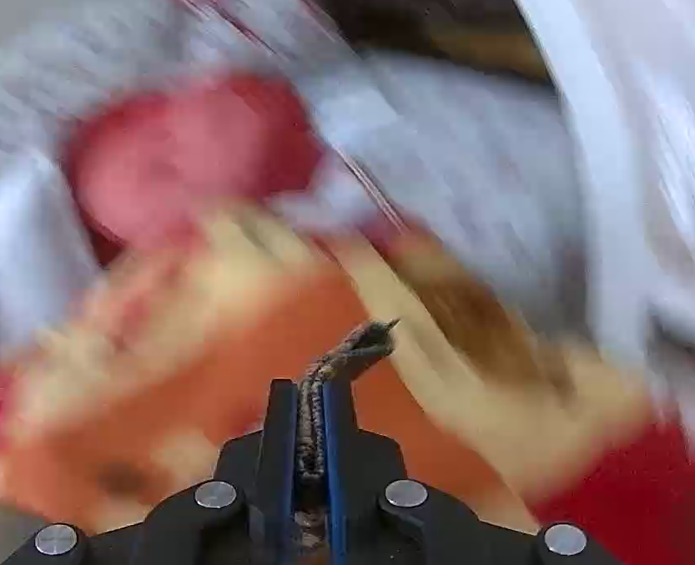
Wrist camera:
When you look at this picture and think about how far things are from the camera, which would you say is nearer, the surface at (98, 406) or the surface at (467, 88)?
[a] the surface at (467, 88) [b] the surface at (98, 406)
[b] the surface at (98, 406)
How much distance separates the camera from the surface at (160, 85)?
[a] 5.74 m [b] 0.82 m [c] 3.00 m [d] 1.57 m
[b] 0.82 m
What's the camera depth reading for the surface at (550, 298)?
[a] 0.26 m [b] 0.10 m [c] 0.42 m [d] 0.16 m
[c] 0.42 m
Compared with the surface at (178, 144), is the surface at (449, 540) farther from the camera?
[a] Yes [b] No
[b] No
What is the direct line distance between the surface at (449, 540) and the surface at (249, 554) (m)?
0.03 m
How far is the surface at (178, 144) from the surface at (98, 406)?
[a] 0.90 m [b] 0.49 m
[b] 0.49 m
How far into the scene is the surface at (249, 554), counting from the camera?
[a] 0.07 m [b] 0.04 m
[a] 0.07 m
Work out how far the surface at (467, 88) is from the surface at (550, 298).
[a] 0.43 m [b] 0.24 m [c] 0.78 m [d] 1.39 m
[a] 0.43 m
